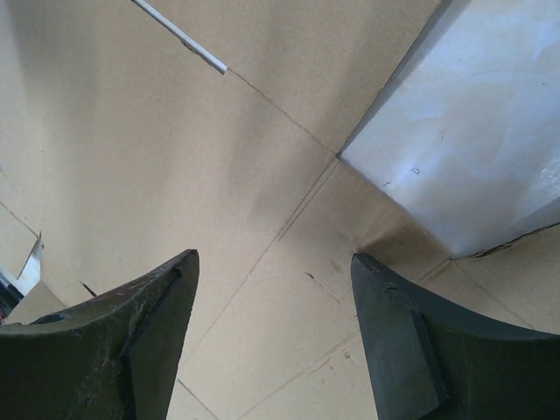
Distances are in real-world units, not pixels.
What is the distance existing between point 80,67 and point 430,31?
18.1 cm

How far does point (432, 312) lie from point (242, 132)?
10.8cm

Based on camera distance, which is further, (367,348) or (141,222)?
(141,222)

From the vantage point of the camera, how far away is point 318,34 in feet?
0.394

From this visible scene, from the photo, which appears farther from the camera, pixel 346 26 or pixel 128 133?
pixel 128 133

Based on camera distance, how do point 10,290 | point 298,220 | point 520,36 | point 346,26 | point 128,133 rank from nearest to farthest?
point 520,36 < point 346,26 < point 298,220 < point 128,133 < point 10,290

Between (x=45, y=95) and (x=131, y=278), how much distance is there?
0.138 m

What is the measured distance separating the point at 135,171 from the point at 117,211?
4.3cm

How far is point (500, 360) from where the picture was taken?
50 millimetres

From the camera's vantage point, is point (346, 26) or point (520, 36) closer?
point (520, 36)

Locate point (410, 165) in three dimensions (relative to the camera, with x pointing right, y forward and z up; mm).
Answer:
(47, 123, 17)

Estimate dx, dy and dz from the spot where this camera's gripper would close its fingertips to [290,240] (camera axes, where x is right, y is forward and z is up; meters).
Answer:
(0.009, 0.017, 0.007)

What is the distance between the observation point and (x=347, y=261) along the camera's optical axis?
154 millimetres

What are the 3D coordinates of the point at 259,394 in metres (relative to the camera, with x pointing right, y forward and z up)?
(-0.014, 0.239, -0.127)

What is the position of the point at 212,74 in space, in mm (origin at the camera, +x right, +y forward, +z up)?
(-29, 149, 60)

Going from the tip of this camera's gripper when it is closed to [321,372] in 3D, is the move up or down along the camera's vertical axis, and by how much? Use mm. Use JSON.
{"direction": "down", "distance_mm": 71}

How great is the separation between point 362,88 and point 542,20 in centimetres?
5.1

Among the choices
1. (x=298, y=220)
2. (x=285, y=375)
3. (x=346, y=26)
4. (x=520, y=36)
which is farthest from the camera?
(x=285, y=375)

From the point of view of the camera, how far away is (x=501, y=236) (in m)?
0.118

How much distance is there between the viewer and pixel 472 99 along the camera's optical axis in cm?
10.6

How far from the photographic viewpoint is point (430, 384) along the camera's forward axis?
72mm

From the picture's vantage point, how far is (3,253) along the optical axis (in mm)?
386

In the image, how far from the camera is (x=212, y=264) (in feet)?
0.668

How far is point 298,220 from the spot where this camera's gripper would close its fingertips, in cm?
2.3

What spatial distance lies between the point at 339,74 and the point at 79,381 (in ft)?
0.380

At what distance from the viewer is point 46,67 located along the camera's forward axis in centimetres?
20.5

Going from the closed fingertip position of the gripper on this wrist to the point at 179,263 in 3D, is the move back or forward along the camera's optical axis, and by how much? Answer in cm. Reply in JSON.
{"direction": "back", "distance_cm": 2.9}
